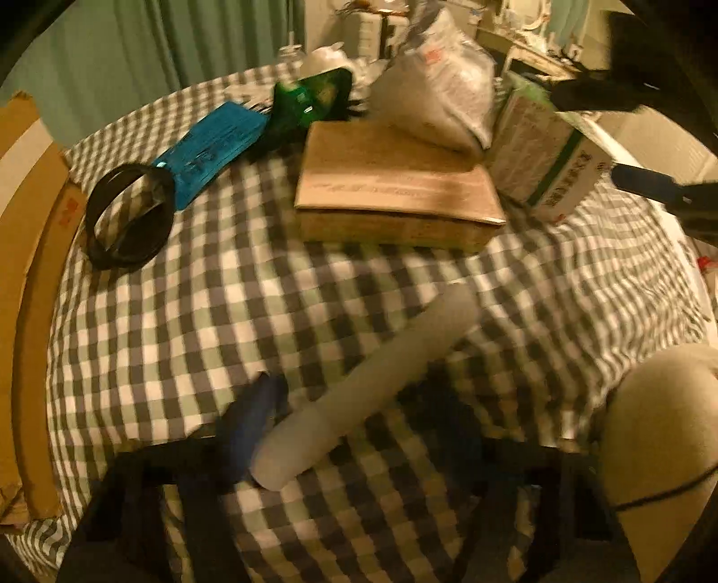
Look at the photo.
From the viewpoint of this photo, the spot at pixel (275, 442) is 9.0 cm away.
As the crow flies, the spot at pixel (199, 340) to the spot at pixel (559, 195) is 22.1 cm.
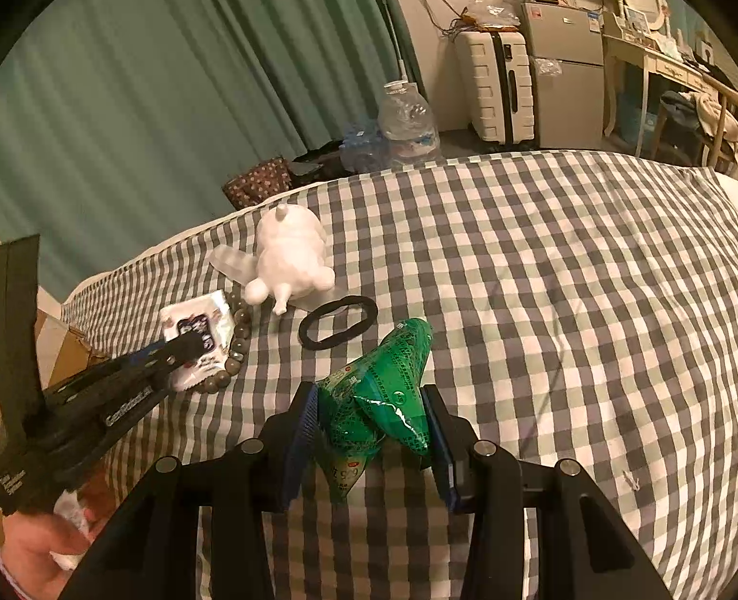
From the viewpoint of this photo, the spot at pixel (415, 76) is 123.2 cm away.
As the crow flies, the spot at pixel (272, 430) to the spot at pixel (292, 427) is 0.6 cm.
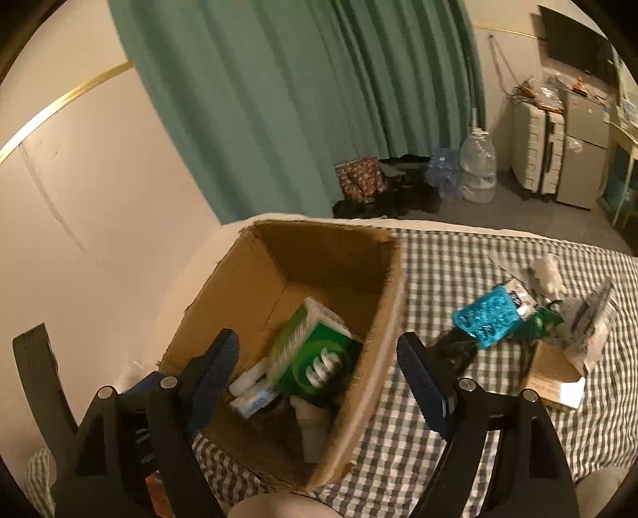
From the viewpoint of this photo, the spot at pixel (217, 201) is 72.5 cm away.
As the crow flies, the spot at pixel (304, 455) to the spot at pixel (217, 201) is 73.0 cm.
